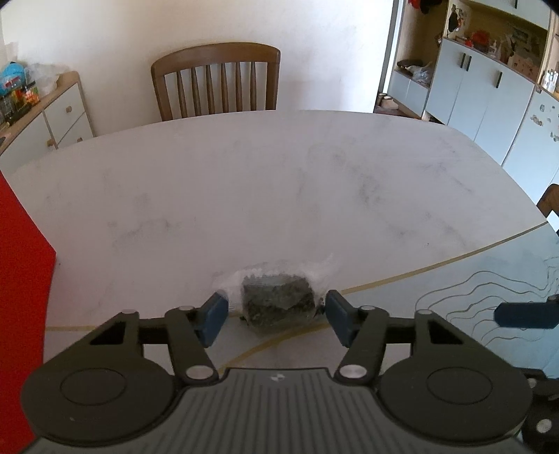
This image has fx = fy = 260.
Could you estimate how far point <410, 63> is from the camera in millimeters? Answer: About 2109 mm from the camera.
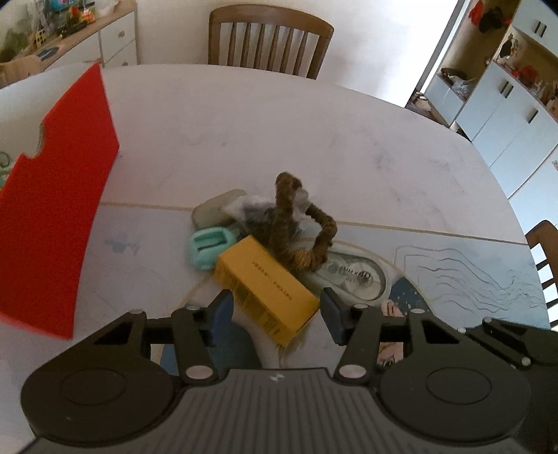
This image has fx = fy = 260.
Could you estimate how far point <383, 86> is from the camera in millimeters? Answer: About 1030 mm from the camera.
